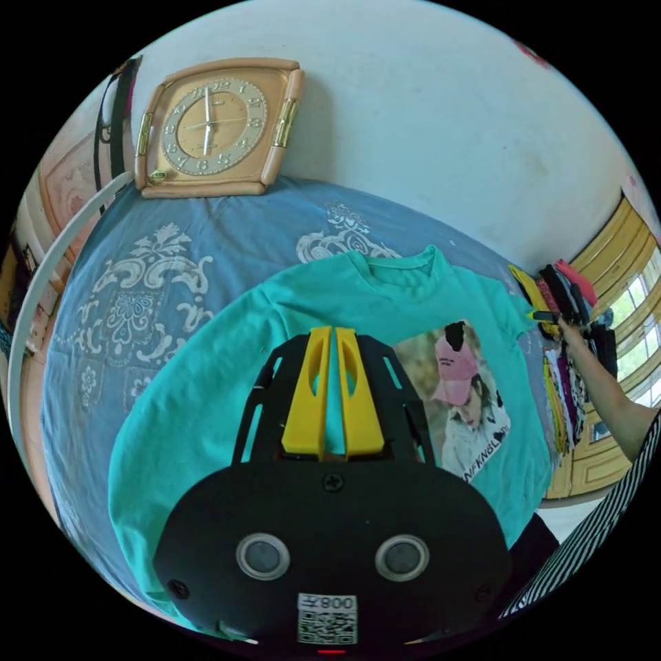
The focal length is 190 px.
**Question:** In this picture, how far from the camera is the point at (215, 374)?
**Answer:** 19.9cm.

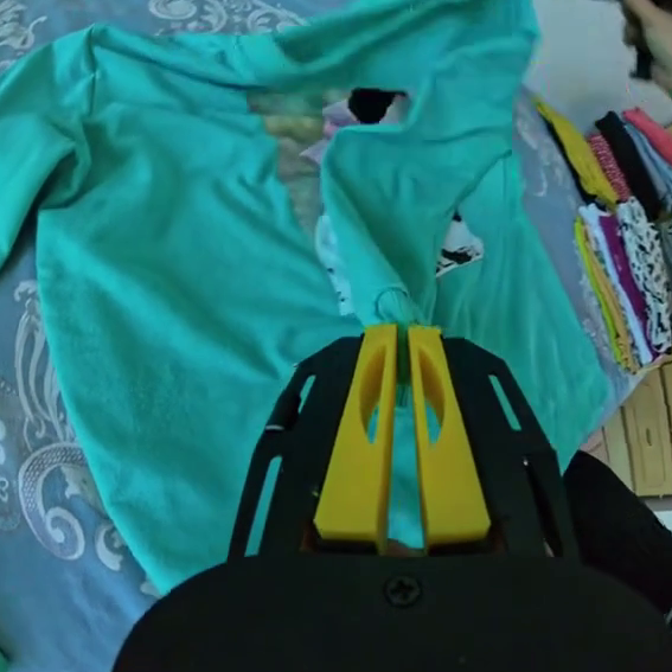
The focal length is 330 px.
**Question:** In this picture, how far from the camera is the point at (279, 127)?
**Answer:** 33.4cm.

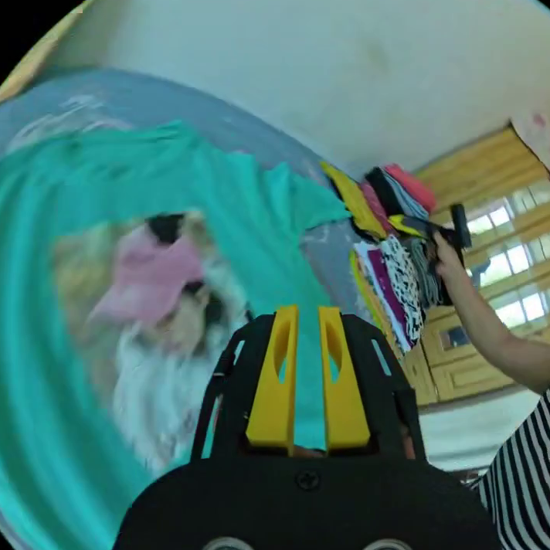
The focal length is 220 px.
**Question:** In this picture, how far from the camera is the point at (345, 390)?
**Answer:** 6.7cm.

